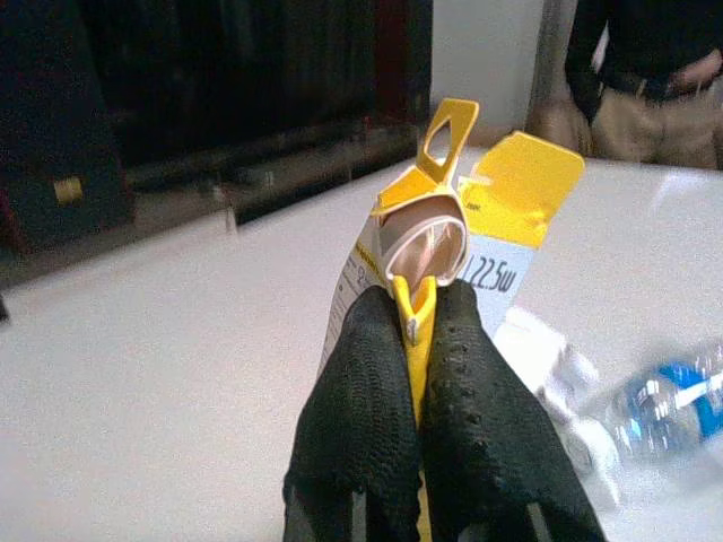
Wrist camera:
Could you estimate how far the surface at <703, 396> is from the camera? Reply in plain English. Seen from the camera, the surface at <703, 396> lies at a depth of 10.4 inches.
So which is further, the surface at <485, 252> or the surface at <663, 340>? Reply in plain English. Of the surface at <485, 252> and the surface at <663, 340>, the one with the larger depth is the surface at <663, 340>.
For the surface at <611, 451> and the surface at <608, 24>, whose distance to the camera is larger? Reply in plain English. Comparing the surface at <611, 451> with the surface at <608, 24>, the object at greater depth is the surface at <608, 24>.
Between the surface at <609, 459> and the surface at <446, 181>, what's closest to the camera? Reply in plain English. Of the surface at <609, 459> and the surface at <446, 181>, the one in front from the camera's view is the surface at <446, 181>.
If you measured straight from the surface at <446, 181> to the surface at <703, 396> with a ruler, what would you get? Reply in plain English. distance from the surface at <446, 181> to the surface at <703, 396> is roughly 10.1 inches
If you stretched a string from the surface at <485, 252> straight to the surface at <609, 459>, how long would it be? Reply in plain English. Going straight from the surface at <485, 252> to the surface at <609, 459> covers 7.9 inches.
